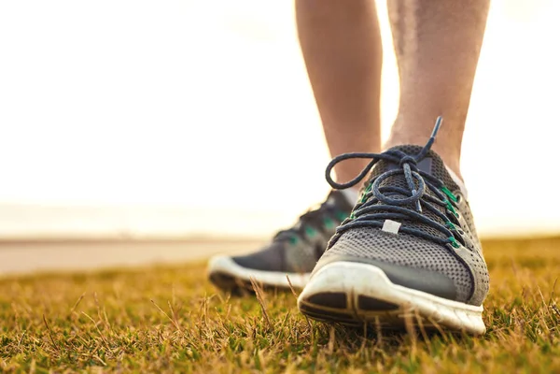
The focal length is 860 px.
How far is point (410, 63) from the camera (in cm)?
61.2
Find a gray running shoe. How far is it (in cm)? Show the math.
Location: (402, 249)
Opposite edges: (376, 323), (440, 118)
Apparent size = sqrt((440 - 376)^2 + (323 - 118)^2) = 215 px
Real size ≈ 13.4 cm
Distance from the camera = focal length * real size / apparent size = 860 * 13.4 / 215 = 53.6 cm
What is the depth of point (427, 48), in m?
0.600
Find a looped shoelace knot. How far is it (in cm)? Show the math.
Location: (400, 196)
Opposite edges: (326, 170), (456, 215)
Apparent size = sqrt((456 - 326)^2 + (215 - 170)^2) = 138 px
Real size ≈ 9.1 cm
Distance from the camera = focal length * real size / apparent size = 860 * 9.1 / 138 = 56.7 cm
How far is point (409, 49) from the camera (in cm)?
61.3
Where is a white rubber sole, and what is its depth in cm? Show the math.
Location: (380, 301)
Opposite edges: (305, 286), (483, 322)
Apparent size = sqrt((483 - 305)^2 + (322 - 286)^2) = 182 px
Real size ≈ 10.4 cm
Distance from the camera = focal length * real size / apparent size = 860 * 10.4 / 182 = 49.1 cm
